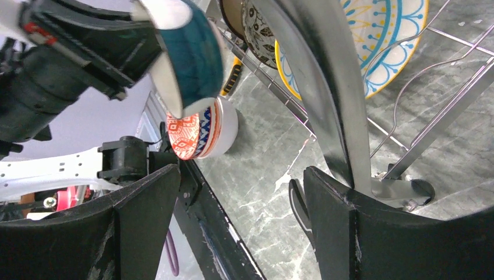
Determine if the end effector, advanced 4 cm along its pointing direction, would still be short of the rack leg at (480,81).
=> Yes
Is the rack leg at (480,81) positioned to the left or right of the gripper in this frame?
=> right
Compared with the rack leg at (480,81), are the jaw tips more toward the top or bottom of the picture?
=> Bottom
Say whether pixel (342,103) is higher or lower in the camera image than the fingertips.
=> Higher
